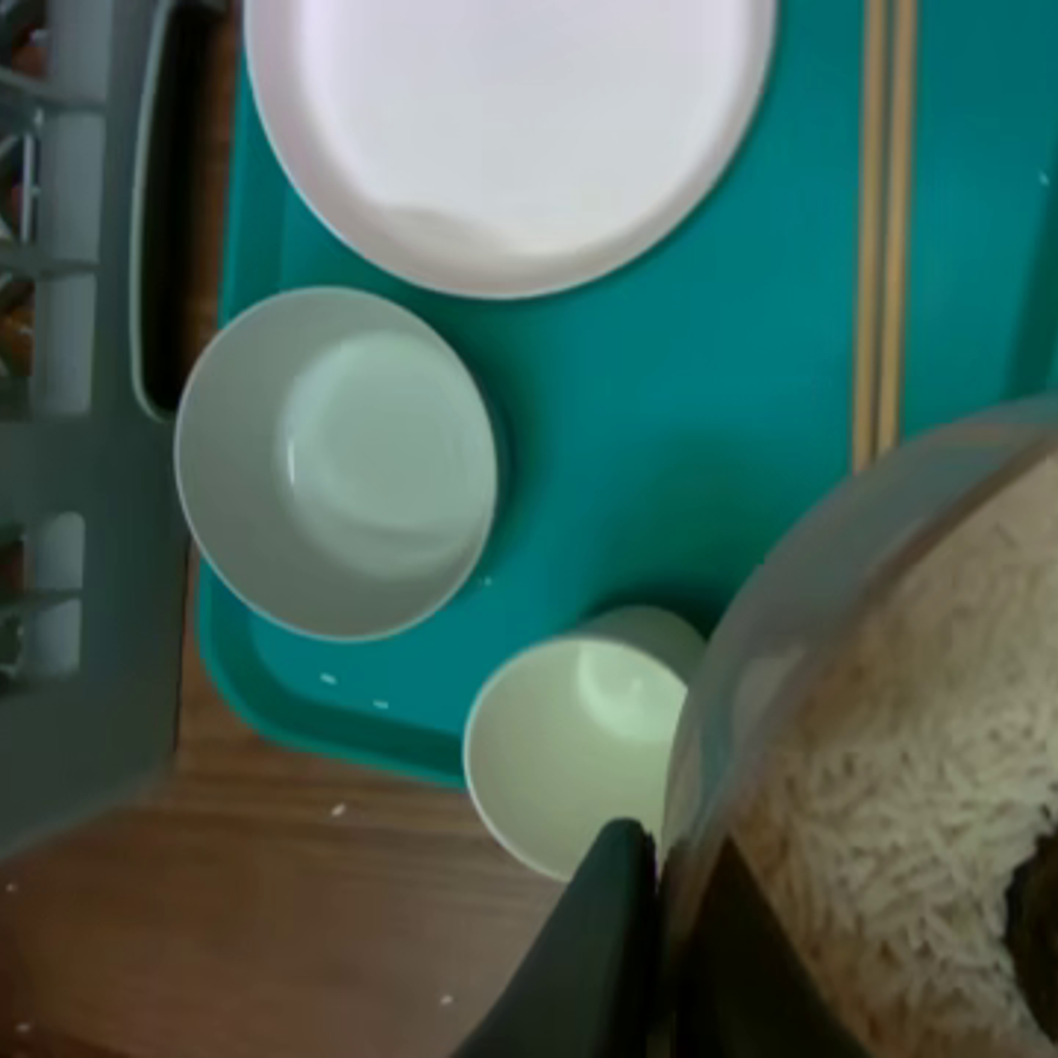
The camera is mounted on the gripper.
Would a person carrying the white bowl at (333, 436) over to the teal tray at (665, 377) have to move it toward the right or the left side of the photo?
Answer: right
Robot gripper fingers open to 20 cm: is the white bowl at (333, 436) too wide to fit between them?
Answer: No.
